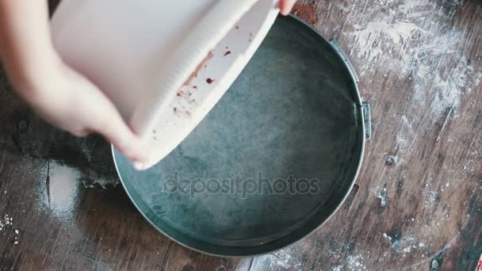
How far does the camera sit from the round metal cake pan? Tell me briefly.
70.9 cm from the camera.
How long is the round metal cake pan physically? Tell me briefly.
Estimated 24.5 cm.
